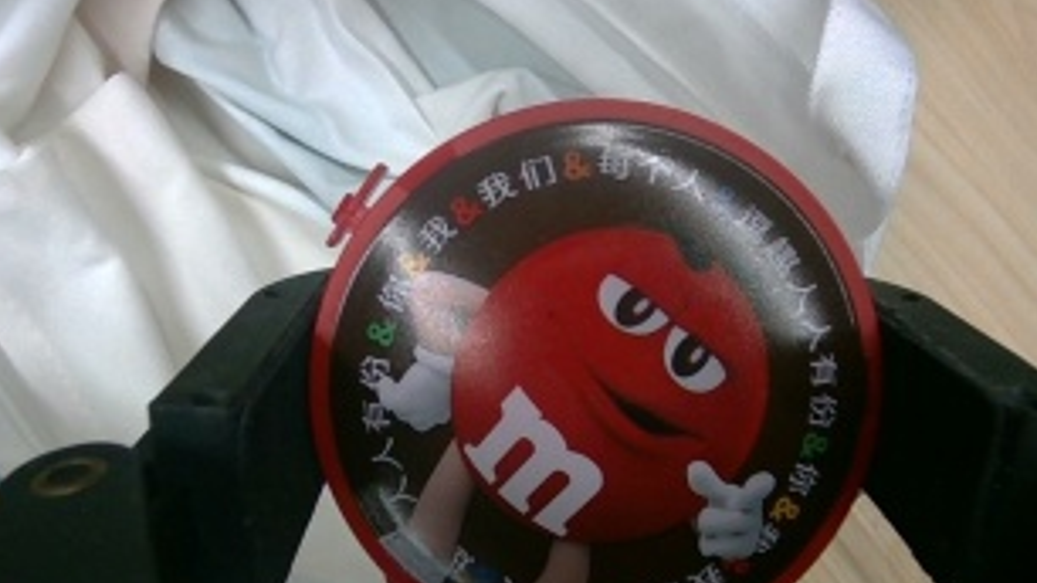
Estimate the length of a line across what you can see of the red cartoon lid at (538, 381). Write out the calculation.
Physical size ≈ 6.0 cm
Edges: (313, 381), (876, 381)
Apparent size = 876 - 313 = 563 px
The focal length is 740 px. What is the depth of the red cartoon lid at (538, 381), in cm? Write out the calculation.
Depth = focal length × physical size / apparent size = 740 × 6.0 / 563 = 7.9 cm
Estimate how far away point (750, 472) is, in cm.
7.9
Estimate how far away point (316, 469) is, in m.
0.083
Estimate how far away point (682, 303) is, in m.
0.077
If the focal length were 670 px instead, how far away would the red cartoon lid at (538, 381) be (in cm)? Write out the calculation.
Depth = focal length × physical size / apparent size = 670 × 6.0 / 563 = 7.1 cm
